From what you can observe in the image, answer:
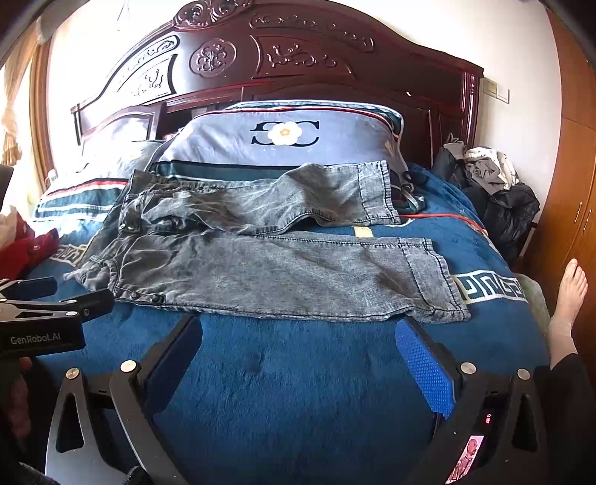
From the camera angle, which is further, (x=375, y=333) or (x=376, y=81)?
(x=376, y=81)

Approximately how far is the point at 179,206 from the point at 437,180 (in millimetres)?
627

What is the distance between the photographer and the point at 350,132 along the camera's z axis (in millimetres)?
518

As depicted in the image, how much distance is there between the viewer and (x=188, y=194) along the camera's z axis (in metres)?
0.43

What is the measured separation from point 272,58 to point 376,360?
960 mm

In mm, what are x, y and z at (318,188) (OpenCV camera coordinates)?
(41, -107, 451)

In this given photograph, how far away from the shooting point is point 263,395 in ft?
0.56

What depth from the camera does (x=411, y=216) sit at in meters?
0.43

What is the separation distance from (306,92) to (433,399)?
809 millimetres

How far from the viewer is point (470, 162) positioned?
597 mm

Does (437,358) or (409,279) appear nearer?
(437,358)

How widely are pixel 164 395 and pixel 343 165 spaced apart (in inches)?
19.41

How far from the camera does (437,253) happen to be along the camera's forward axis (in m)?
0.34

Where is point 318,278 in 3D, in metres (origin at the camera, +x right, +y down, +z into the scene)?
(0.026, 0.046, 0.299)

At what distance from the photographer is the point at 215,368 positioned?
0.19 metres

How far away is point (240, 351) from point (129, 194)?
451 millimetres

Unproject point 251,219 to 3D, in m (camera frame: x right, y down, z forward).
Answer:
(-0.085, -0.042, 0.417)

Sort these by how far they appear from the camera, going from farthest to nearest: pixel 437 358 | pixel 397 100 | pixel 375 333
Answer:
pixel 397 100, pixel 375 333, pixel 437 358

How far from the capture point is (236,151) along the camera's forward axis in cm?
53.6

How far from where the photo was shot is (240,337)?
0.23 metres

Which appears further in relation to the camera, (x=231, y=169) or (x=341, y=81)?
(x=341, y=81)

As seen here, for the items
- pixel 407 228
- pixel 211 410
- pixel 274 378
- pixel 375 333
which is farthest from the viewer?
pixel 407 228

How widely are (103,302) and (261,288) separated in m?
0.20
